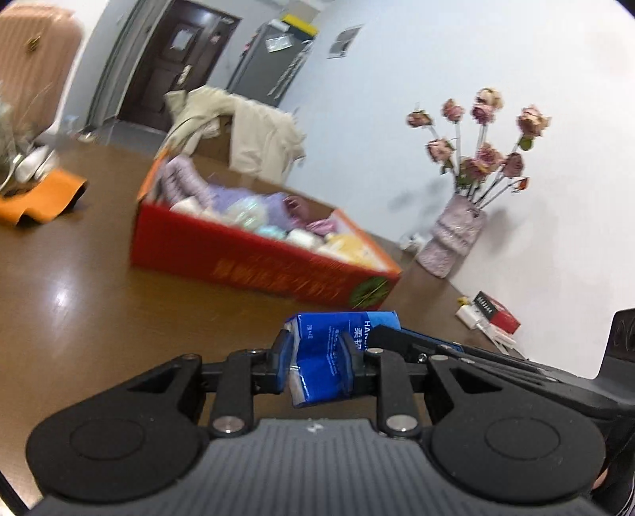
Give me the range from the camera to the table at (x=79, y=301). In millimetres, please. Estimated at 177 millimetres.
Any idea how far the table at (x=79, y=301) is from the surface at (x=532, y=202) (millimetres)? The distance is about 960 millimetres.
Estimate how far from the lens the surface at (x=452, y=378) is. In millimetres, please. I'd estimate 78 millimetres.
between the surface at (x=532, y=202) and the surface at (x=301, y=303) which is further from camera It would be the surface at (x=532, y=202).
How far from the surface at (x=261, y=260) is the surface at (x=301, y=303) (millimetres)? Somewhere around 82 millimetres.
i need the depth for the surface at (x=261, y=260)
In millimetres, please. That's 290 millimetres.
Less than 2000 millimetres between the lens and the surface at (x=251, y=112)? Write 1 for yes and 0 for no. 1
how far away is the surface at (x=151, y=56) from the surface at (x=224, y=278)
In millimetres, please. approx 4690 millimetres
